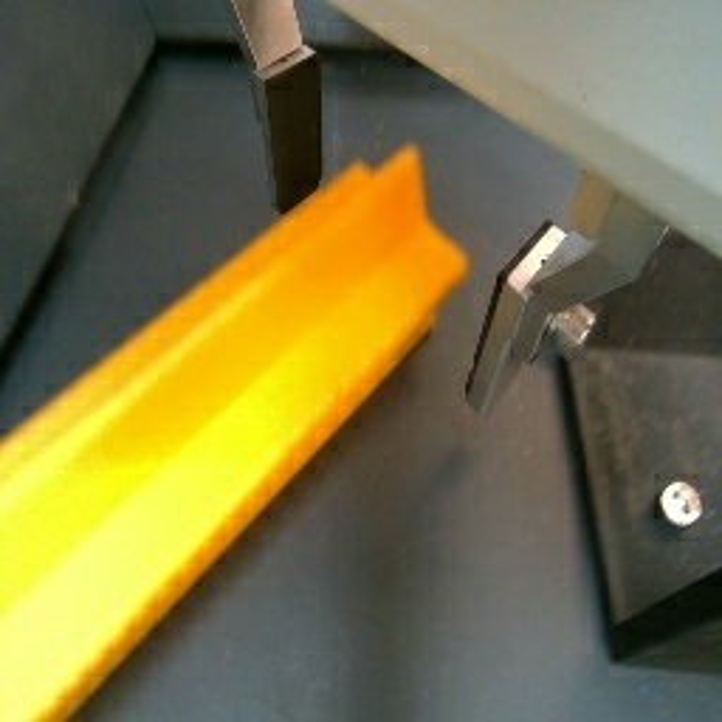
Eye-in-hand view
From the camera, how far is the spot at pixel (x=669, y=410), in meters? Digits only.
0.148
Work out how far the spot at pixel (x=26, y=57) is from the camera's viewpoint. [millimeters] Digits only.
191
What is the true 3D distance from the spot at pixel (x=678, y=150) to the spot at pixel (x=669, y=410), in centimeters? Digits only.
12.3
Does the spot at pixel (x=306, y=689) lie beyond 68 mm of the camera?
yes
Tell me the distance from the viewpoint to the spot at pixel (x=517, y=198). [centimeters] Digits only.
20.5
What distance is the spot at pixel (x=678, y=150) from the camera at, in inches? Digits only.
2.0
